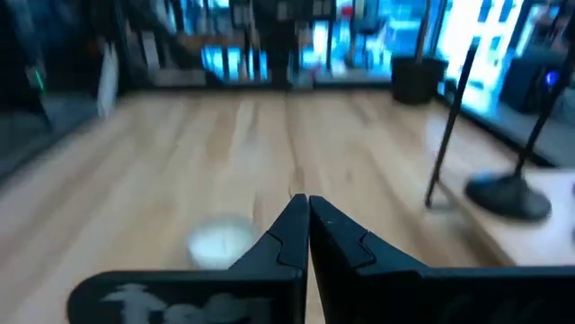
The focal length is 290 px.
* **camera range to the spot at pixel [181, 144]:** 0.481 meters
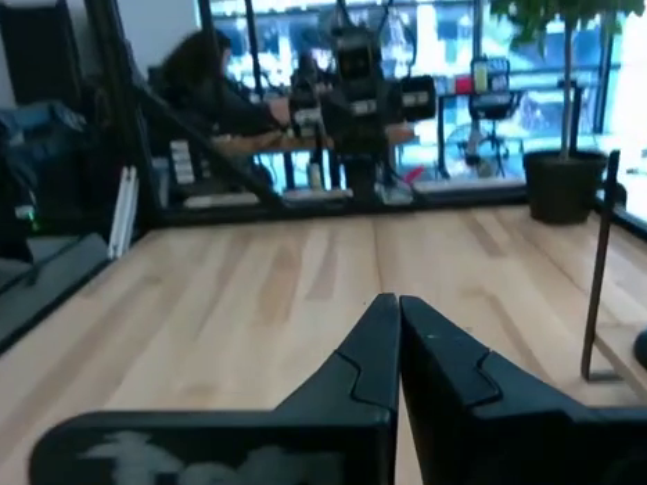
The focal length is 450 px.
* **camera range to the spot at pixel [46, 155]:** 0.864 meters
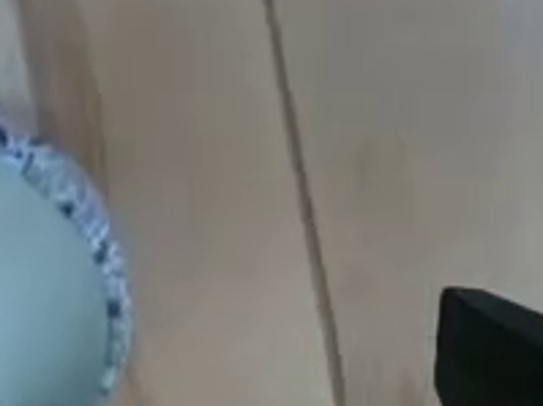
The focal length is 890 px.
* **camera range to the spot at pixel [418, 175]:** 0.174 meters
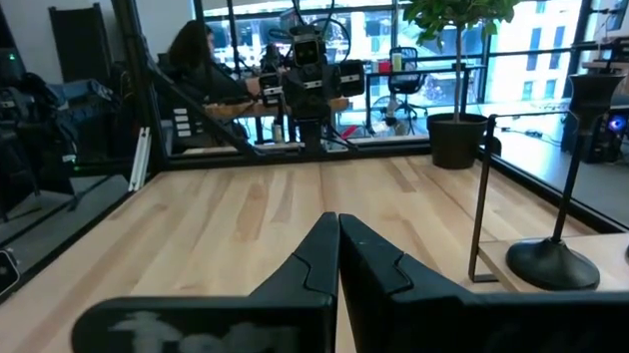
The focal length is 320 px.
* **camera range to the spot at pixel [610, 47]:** 3.024 meters
